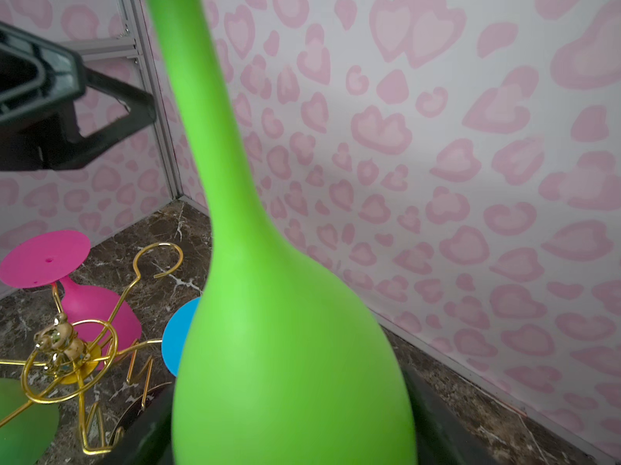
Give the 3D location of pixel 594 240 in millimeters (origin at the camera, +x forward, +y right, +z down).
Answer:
(364, 368, 10)

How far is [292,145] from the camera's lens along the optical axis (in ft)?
1.770

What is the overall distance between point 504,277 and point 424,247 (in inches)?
4.90

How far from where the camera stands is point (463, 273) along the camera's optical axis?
48.1 cm

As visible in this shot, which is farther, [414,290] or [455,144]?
[414,290]

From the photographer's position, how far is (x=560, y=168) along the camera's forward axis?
34.7 cm

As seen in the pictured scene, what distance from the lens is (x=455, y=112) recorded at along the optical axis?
1.229ft

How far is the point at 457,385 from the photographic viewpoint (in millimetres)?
533

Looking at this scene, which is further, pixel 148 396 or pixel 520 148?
pixel 148 396

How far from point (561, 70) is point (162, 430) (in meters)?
0.453

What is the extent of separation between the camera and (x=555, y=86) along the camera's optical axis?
315mm

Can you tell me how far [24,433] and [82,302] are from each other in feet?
0.412

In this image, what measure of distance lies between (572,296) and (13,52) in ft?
1.997

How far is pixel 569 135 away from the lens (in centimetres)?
32.8

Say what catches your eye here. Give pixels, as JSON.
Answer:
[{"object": "gold wire wine glass rack", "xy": [68, 350]}]

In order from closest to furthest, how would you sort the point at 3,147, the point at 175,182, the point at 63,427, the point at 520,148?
the point at 3,147, the point at 520,148, the point at 63,427, the point at 175,182

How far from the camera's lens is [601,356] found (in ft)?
1.407

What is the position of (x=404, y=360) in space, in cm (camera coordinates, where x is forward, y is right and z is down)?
(55.3, 19.3, 25.0)
